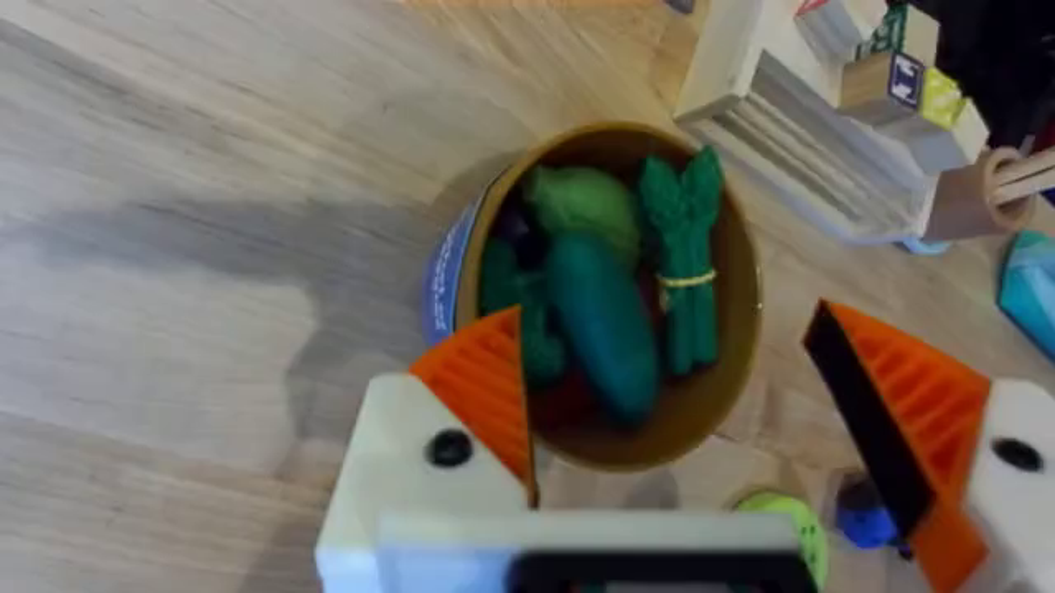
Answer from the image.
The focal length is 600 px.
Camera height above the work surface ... 28.9cm.
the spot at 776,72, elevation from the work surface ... 4.7cm.
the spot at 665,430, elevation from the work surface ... 8.1cm.
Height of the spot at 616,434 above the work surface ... 6.9cm.
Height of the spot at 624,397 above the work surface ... 9.1cm.
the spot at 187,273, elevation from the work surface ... 0.0cm.
